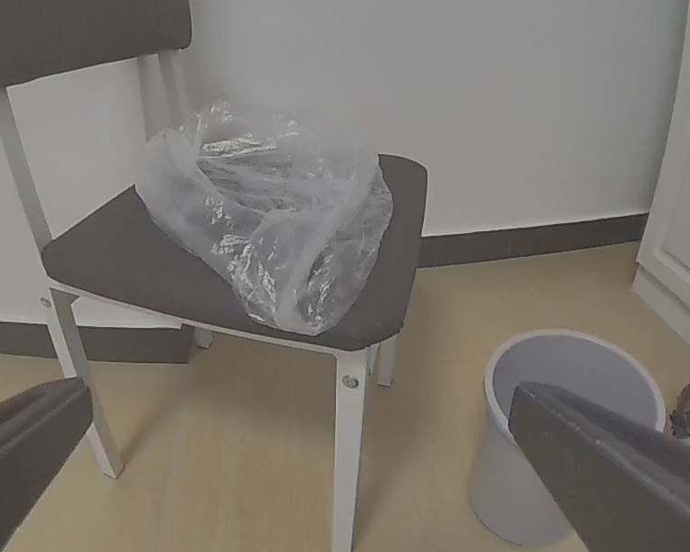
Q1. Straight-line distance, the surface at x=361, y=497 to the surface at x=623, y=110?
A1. Looks like 1.066 m.

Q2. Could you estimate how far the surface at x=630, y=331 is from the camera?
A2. 0.995 m from the camera.

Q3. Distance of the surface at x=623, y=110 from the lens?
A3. It's 1.056 m away.

